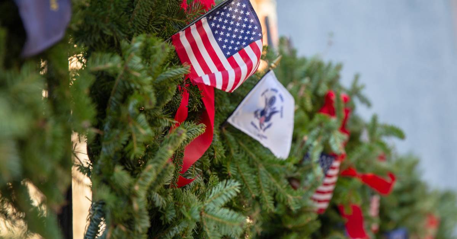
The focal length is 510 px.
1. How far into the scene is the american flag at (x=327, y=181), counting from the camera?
92.1cm
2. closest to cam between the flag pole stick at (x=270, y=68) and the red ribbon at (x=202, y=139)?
the red ribbon
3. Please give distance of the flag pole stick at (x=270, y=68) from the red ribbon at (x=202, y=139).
18.2cm
